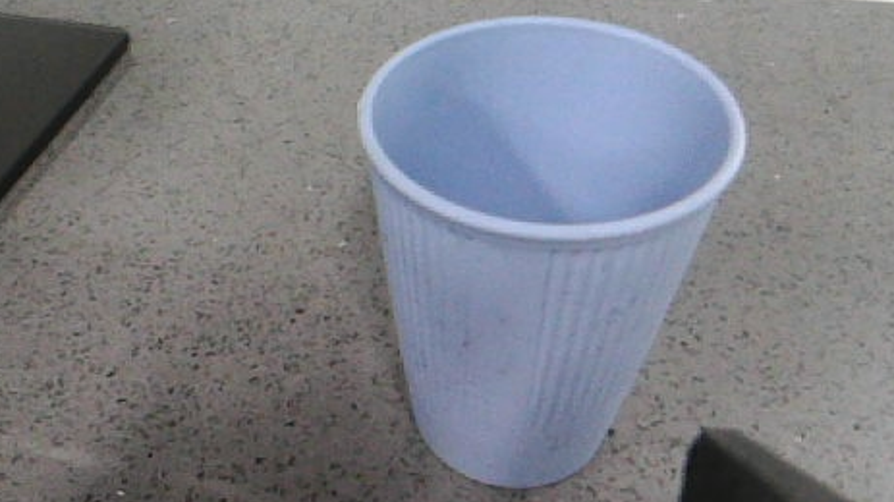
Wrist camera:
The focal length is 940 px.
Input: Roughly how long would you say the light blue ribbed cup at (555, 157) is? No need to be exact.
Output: approximately 11 centimeters
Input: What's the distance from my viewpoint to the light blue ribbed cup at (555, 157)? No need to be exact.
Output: approximately 25 centimeters
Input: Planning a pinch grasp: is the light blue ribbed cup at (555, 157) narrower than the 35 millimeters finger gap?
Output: no
